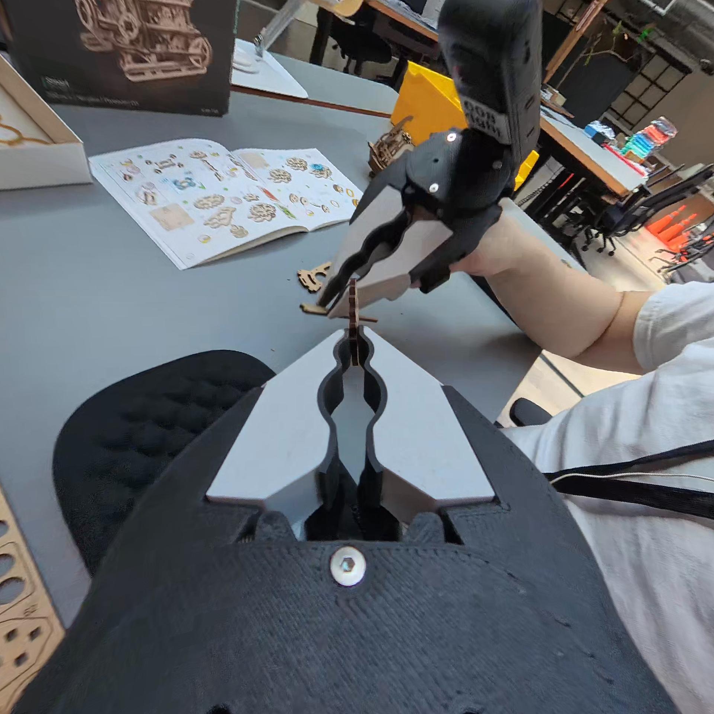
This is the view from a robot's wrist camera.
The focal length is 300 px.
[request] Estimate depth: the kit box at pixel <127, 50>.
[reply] Roughly 11.3 in from the viewpoint.
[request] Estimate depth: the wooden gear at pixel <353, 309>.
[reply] Roughly 5.8 in from the viewpoint.
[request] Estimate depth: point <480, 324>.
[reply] Roughly 15.8 in from the viewpoint.
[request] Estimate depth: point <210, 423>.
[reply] Roughly 7.1 in from the viewpoint.
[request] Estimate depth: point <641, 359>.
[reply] Roughly 13.5 in from the viewpoint.
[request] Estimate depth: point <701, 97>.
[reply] Roughly 188.1 in from the viewpoint.
